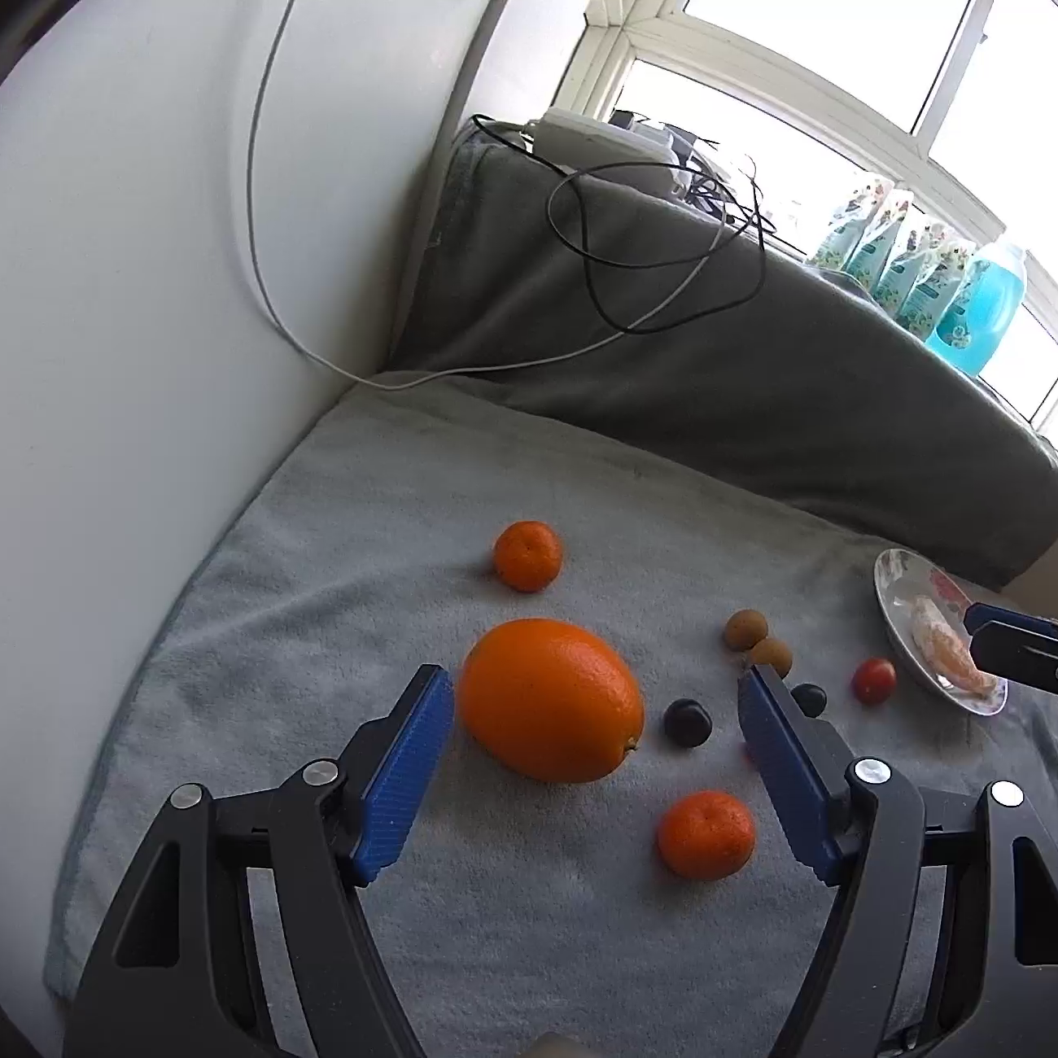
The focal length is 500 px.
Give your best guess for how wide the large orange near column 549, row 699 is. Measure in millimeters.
About 70 mm, judging by the image.

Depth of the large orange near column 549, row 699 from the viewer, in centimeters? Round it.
It's 17 cm away.

